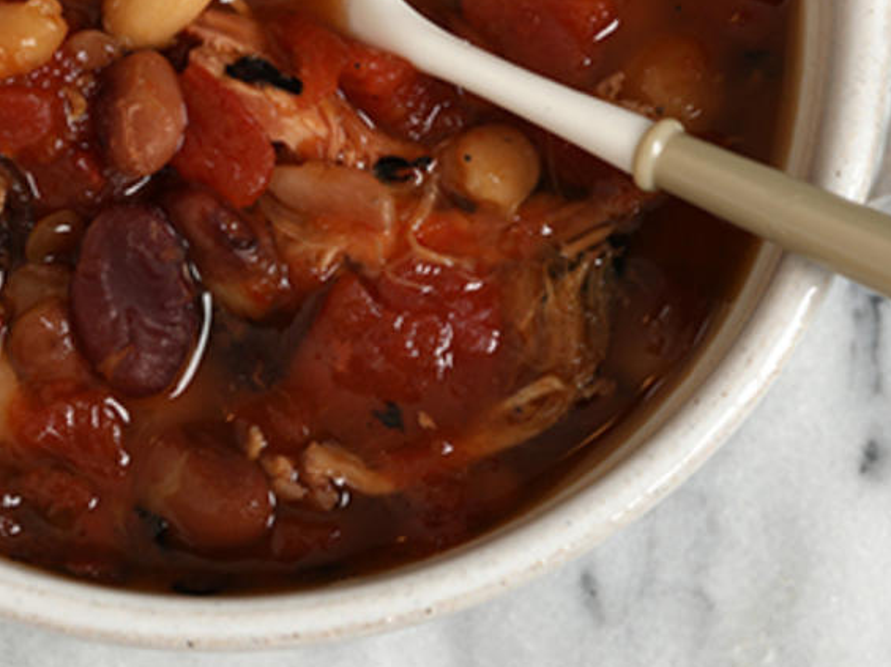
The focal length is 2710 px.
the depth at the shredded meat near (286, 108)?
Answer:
About 25.4 cm from the camera.
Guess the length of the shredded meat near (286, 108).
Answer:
I'd say 2.4 cm.
